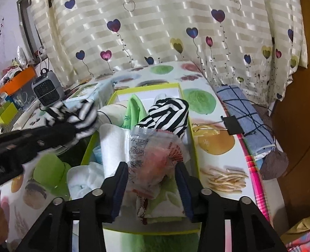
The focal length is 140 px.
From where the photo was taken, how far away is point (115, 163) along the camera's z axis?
13.4cm

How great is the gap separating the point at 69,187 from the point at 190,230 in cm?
13.5

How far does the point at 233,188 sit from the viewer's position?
0.14 meters

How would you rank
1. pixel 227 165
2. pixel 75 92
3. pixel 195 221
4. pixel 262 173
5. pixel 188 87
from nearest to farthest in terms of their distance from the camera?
pixel 195 221, pixel 227 165, pixel 75 92, pixel 188 87, pixel 262 173

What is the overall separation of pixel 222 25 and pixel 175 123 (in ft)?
1.92

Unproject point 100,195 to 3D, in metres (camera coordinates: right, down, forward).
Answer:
(-0.033, 0.041, 0.071)

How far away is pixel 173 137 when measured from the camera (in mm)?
140

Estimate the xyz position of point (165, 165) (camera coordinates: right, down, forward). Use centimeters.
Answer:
(1.0, 3.5, 11.8)

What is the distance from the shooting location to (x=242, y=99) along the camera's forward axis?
52.4cm

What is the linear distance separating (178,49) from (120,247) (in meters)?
0.66

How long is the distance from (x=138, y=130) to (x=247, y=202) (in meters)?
0.13

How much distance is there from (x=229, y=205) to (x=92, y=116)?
135 millimetres

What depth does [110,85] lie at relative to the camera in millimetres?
341

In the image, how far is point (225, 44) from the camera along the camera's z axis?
0.49 metres

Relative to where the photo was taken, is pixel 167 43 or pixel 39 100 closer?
pixel 39 100

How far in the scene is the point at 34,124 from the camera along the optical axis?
362 mm

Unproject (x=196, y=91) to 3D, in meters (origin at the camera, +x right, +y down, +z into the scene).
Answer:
(0.102, -0.084, 0.322)

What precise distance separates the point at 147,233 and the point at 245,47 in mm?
725

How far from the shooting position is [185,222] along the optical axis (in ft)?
0.35

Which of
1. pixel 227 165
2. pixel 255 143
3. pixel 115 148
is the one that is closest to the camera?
pixel 115 148

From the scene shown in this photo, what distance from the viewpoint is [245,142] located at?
192 mm

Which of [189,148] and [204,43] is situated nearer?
[189,148]
